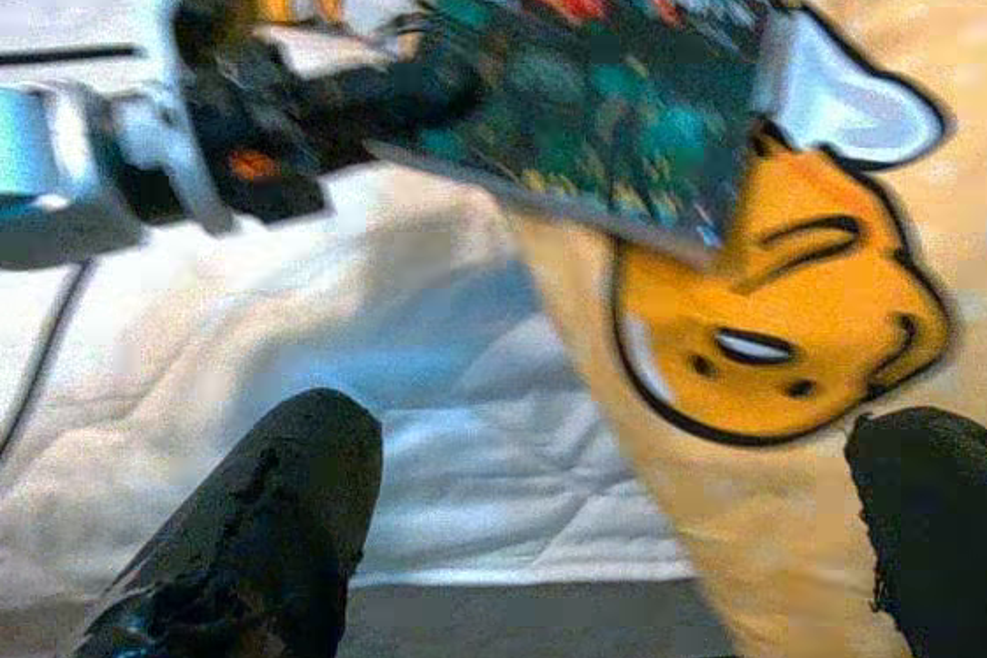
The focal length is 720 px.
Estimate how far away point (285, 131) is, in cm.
23.8
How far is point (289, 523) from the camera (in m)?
0.073
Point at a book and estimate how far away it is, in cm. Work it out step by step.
Location: (620, 60)
Edges: (432, 7), (760, 113)
Span in pixels = sqrt((760 - 432)**2 + (113 - 7)**2) = 345 px
Actual span ~ 13.4 cm
Depth = focal length * actual span / span in pixels = 720 * 13.4 / 345 = 28.0 cm
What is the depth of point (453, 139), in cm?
26.5
